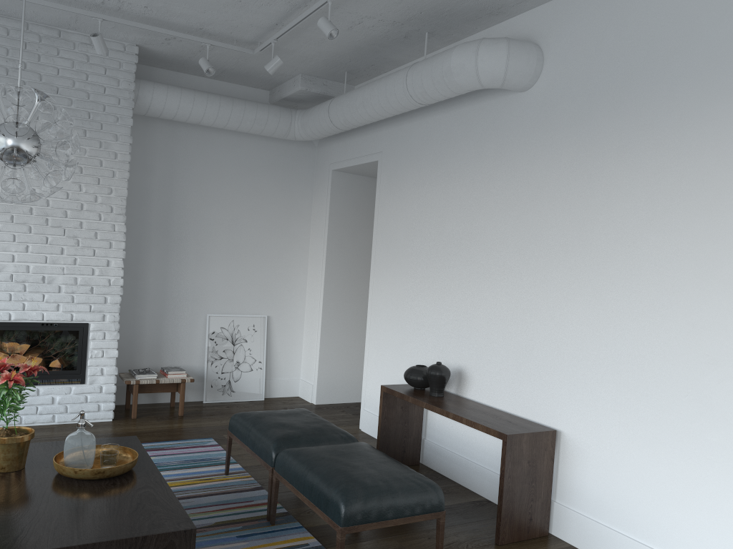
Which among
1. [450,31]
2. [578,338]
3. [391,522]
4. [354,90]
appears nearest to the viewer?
[391,522]

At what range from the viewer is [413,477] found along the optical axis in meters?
3.16

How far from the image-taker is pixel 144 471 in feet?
10.3

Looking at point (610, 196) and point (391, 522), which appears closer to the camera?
point (391, 522)

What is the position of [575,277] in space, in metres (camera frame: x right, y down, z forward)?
(1.21, 0.01, 3.68)

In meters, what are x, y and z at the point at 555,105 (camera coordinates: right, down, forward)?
(1.16, -1.03, 3.88)

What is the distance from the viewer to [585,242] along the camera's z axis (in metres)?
3.62

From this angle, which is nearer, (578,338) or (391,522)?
(391,522)

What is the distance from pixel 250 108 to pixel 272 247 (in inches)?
57.8

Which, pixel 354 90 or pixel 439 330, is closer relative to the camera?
pixel 439 330

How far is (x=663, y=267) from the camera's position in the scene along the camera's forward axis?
319 cm

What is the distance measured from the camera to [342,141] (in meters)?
6.36

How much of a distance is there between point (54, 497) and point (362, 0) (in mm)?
3371

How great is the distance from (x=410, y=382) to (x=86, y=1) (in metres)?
3.57

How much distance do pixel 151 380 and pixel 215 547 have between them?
269 cm

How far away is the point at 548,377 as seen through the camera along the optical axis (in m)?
3.81

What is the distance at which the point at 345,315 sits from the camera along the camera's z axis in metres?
6.72

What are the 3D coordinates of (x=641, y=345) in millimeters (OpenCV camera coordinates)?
(1419, 367, 3273)

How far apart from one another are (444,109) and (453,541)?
3.08 metres

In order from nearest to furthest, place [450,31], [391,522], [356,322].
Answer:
1. [391,522]
2. [450,31]
3. [356,322]

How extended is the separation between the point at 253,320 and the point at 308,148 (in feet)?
6.35

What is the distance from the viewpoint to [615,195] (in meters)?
3.46

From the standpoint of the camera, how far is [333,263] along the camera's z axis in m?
6.62
